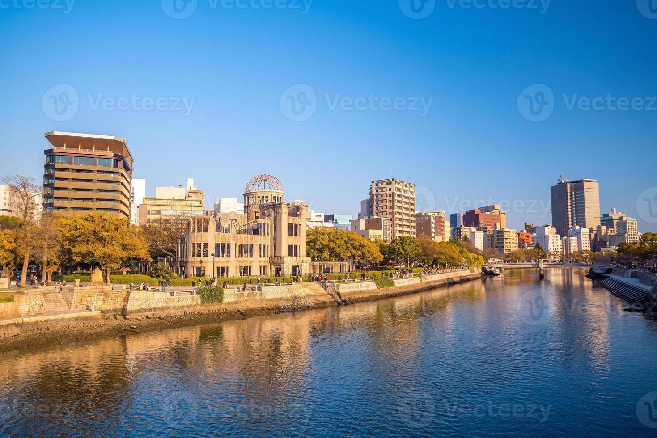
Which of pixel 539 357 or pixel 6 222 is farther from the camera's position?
pixel 6 222

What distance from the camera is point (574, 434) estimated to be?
2652 centimetres

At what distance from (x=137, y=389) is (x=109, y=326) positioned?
67.4 ft

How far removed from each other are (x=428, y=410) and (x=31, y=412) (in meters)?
26.0

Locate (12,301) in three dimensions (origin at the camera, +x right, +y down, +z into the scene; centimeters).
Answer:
(-3241, 846, 4566)

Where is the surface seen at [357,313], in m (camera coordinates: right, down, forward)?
(4.54, 15.07, 70.62)

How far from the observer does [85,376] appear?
35.8 meters

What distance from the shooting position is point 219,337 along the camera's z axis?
51.2 meters

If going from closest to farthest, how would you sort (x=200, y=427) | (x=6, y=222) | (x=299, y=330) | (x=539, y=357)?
(x=200, y=427), (x=539, y=357), (x=299, y=330), (x=6, y=222)

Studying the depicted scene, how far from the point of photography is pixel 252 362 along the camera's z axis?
40.6 meters

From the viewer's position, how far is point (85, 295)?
5209 centimetres

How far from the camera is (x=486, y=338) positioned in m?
51.2

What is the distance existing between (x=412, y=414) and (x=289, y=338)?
23552 millimetres

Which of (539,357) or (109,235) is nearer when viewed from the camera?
(539,357)

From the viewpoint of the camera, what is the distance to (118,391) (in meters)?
32.9

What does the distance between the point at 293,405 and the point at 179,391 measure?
28.9ft

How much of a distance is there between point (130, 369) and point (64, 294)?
63.9 ft

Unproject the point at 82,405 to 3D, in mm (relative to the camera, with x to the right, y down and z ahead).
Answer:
(-16684, 12611, 30156)

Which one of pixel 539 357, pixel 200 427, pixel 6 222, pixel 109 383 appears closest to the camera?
pixel 200 427

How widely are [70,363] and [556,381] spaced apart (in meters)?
40.8

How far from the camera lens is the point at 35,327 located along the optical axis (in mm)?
45000

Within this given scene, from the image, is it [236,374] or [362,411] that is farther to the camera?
[236,374]

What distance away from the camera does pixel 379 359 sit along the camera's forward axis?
42469mm
